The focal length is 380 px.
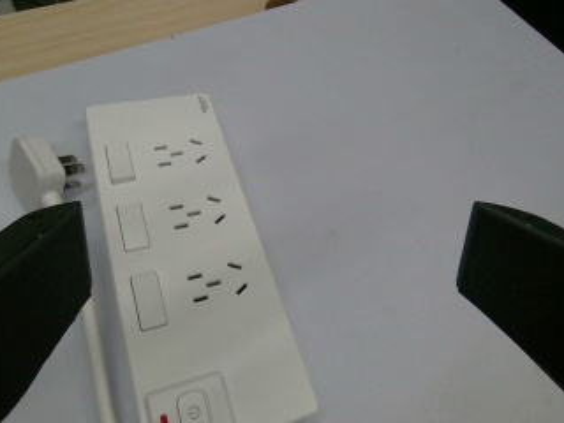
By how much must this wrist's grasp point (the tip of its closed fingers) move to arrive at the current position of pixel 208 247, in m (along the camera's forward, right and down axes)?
(0.104, -0.042, 0.019)

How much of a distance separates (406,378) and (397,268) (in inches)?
2.72

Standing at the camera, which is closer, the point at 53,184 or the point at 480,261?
the point at 480,261

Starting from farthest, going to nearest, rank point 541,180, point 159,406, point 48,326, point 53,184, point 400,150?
point 541,180 > point 400,150 > point 53,184 > point 159,406 > point 48,326

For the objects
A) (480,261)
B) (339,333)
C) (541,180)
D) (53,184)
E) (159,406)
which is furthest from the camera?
(541,180)

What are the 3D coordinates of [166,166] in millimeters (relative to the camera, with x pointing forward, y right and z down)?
(234, -72, -28)

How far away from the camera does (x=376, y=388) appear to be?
0.226 meters

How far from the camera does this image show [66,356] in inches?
7.60

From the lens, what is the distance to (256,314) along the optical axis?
8.06 inches

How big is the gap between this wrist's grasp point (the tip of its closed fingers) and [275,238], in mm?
142

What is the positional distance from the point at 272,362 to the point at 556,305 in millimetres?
144

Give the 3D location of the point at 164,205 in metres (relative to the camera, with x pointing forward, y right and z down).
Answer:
(0.222, -0.070, -0.004)

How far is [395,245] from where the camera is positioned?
276mm

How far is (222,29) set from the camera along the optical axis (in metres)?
0.342

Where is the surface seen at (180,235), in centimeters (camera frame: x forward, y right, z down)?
(21.6, -5.8, 1.4)

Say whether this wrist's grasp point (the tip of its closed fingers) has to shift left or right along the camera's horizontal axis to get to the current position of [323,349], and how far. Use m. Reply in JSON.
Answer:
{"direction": "right", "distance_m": 0.024}

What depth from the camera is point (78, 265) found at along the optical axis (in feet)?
0.265

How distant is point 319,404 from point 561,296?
16.8 cm

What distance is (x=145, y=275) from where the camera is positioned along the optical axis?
199 mm

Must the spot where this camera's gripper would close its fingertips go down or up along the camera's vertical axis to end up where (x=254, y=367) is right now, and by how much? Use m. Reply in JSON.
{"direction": "down", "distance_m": 0.077}

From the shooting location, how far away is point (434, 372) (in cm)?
24.0

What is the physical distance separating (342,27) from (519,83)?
0.188 metres

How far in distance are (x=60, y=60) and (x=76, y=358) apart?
0.814 feet

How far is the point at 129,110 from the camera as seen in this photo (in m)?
0.248

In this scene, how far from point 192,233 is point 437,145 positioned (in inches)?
8.92

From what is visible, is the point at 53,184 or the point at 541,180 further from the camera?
the point at 541,180

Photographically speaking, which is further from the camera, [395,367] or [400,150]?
[400,150]
